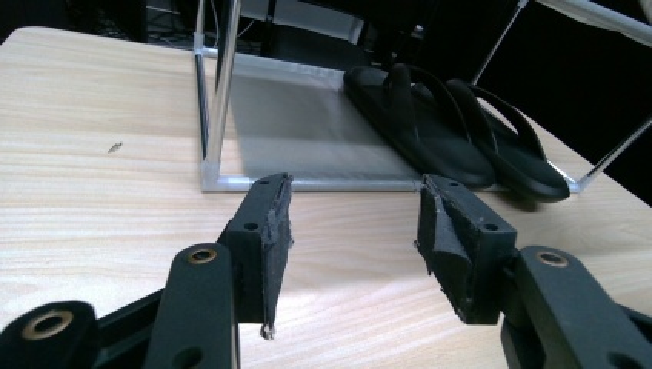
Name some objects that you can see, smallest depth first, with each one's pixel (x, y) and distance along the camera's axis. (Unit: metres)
- black flip-flop: [412, 109], 0.367 m
- black flip-flop: [518, 160], 0.383 m

